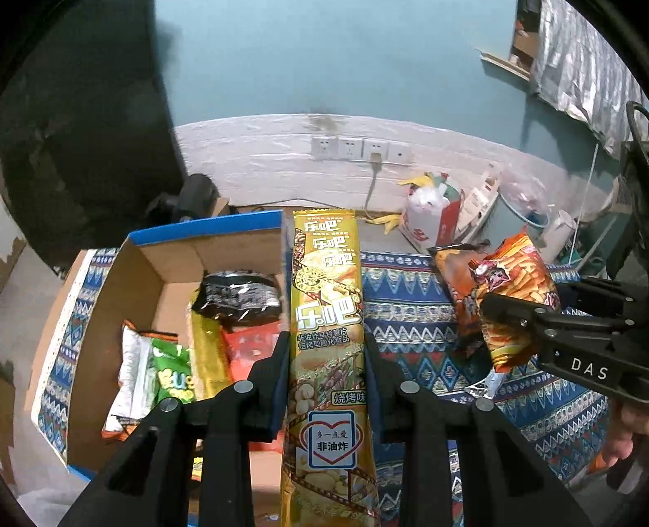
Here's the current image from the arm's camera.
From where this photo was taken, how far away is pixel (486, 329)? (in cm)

approximately 14.7 cm

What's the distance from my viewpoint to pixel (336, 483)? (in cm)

approximately 7.1 cm

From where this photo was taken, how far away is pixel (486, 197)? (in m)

approximately 0.767 m

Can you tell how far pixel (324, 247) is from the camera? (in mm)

approximately 146 mm

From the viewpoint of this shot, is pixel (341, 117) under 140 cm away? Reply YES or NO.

YES

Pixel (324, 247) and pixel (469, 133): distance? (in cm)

approximately 86.7 cm

